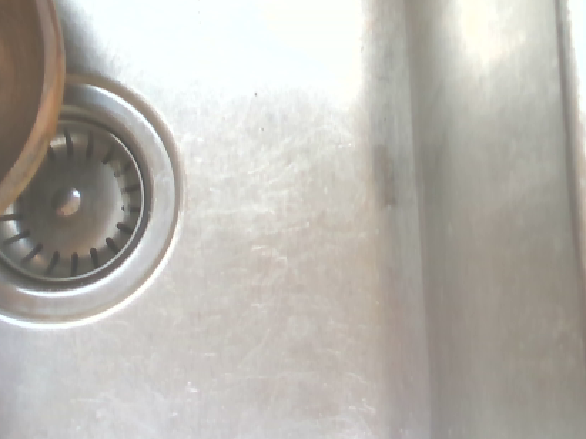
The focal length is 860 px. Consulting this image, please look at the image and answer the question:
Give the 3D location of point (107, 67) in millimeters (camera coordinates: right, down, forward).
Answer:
(-83, -68, 382)

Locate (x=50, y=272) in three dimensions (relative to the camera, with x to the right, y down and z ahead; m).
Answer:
(-0.106, 0.023, 0.380)

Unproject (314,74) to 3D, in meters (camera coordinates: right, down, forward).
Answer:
(0.010, -0.065, 0.385)

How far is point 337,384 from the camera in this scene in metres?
0.381

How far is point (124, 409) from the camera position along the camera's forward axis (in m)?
0.377

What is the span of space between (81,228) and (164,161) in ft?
0.154

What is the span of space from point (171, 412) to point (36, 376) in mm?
60

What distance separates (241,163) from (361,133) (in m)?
0.055

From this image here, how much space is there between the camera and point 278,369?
380 millimetres

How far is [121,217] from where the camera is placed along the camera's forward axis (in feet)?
1.253

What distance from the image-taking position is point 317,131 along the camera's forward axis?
38.5cm

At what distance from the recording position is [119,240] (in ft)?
1.253

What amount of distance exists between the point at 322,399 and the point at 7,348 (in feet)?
0.452

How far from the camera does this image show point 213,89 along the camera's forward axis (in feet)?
1.259

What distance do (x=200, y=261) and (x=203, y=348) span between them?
1.48 inches

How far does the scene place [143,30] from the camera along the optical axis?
1.258 ft

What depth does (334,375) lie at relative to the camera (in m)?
0.381

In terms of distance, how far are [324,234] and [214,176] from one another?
0.055 metres
